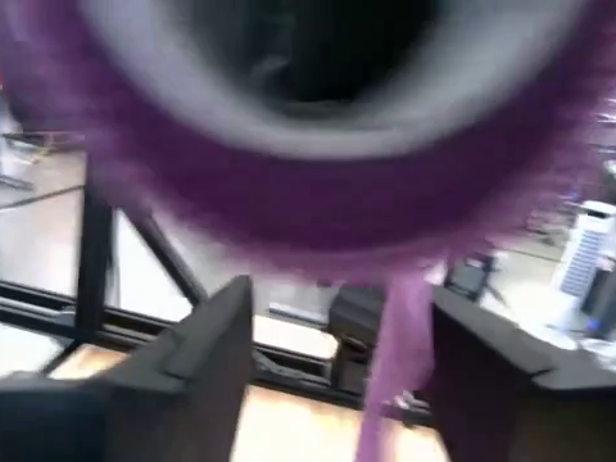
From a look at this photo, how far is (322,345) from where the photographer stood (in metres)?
0.664

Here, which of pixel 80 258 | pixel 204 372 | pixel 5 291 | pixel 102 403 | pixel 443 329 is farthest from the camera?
pixel 5 291

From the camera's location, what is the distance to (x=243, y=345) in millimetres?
89

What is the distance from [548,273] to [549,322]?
1748mm

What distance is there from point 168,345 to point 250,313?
0.031 m

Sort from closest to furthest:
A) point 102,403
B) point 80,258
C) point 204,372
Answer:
point 102,403
point 204,372
point 80,258

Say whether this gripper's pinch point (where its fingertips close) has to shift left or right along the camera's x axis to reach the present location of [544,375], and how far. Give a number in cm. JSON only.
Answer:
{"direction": "right", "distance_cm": 2.9}

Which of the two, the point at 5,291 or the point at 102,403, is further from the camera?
the point at 5,291

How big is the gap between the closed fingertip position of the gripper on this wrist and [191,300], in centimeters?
45.1

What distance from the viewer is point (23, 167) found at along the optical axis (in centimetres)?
346.7

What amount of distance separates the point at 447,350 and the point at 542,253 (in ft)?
17.289

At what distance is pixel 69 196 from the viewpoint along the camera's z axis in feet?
10.582

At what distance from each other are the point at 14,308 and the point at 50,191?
10.192ft

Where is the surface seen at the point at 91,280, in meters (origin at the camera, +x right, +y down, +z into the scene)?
(-0.282, 0.064, 0.525)

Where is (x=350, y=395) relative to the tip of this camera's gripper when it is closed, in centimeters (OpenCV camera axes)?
(5.1, 20.0, 44.1)

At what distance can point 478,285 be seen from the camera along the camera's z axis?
237.3 cm

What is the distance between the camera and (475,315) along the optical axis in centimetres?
8.2

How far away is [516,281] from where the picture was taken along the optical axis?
374.0 centimetres

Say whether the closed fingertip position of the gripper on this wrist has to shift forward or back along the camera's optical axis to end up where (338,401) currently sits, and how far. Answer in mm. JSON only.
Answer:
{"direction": "forward", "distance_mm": 437}

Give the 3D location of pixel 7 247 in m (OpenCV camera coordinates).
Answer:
(-1.679, 0.090, 2.217)

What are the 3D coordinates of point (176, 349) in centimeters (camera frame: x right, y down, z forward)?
(-2.1, 1.9, 6.5)

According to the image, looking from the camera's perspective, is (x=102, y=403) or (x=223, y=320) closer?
(x=102, y=403)

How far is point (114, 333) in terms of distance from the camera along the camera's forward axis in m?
0.558

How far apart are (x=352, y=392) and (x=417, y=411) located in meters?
0.089

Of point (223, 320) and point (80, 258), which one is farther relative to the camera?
point (80, 258)

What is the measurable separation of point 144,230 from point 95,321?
0.498 ft

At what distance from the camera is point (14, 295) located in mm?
589
